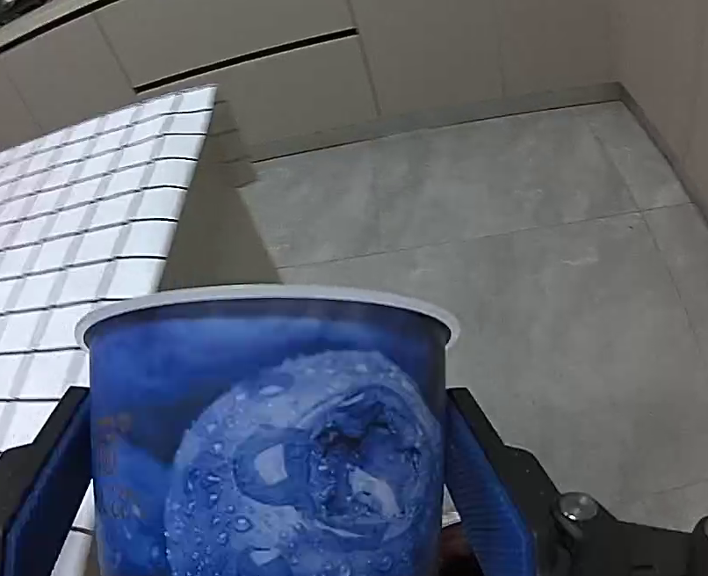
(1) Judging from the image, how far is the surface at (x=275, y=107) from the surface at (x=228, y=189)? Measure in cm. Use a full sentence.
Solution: The real-world distance between the surface at (x=275, y=107) and the surface at (x=228, y=189) is approximately 128.0 centimeters.
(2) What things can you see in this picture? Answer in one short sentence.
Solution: A blue cup with a white rim held in a gripper, a white surface with a grid of dark lines, pale cabinets and a grey tiled floor.
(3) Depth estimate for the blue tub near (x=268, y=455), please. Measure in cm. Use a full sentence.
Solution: Measured from the camera, the blue tub near (x=268, y=455) is 7.4 centimeters away.
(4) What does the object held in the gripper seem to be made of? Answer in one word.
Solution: Paper
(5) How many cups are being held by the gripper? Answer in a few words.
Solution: Just one cup.
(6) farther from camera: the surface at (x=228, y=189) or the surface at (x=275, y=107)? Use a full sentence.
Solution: Looking at the surface at (x=228, y=189) and the surface at (x=275, y=107), the one further back is the surface at (x=275, y=107).
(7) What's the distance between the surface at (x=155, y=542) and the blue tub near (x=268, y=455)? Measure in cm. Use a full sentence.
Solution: Going straight from the surface at (x=155, y=542) to the blue tub near (x=268, y=455) covers 2.3 centimeters.
